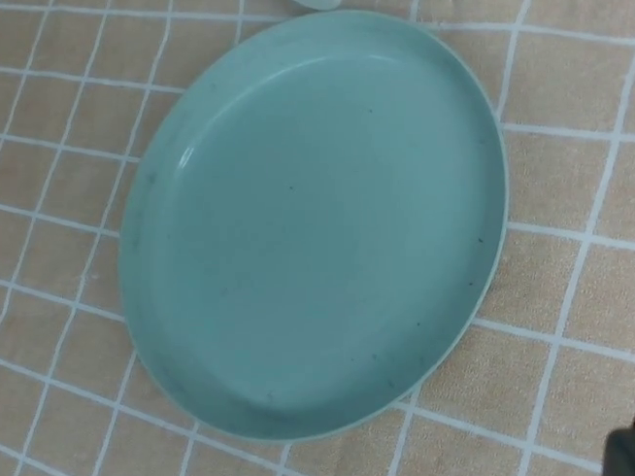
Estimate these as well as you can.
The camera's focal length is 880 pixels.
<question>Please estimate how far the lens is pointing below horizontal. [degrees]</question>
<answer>56 deg.</answer>
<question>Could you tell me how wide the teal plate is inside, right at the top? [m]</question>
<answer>0.18 meters.</answer>
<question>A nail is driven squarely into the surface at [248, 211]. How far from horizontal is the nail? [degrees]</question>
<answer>89 deg.</answer>
